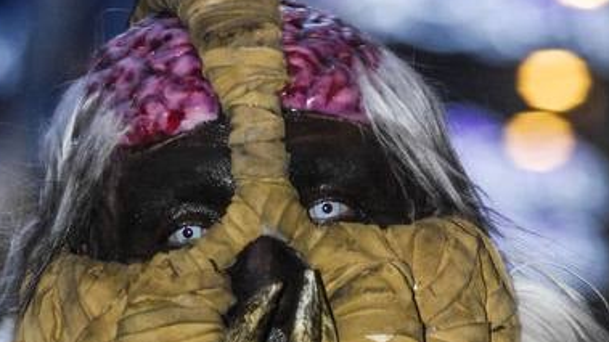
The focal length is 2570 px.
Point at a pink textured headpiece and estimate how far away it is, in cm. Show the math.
Pixel: (187, 95)
Edges: (87, 85), (376, 60)
Size in pixels = √((376 - 87)² + (85 - 60)²) = 290 px
True size ≈ 14.2 cm
Depth = focal length × true size / size in pixels = 2570 × 14.2 / 290 = 125.8 cm
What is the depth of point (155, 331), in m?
1.21
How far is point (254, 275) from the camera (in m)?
1.20
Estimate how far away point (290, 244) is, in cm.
122.2
